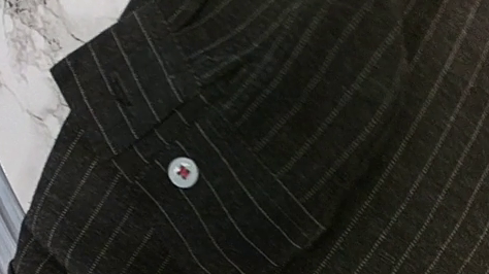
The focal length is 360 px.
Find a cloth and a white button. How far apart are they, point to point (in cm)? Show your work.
Cloth: at (281, 47), depth ~ 12.0 cm
White button: at (183, 170), depth ~ 13.2 cm
Difference in the image plane ~ 5.6 cm
Depth difference = 13.2 - 12.0 = 1.2 cm
Straight-line distance = sqrt(difference in the image plane**2 + depth difference**2) = sqrt(5.6**2 + 1.2**2) = 5.7 cm
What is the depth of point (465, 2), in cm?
11.0
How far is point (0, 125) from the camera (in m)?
0.165
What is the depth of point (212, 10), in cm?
13.0
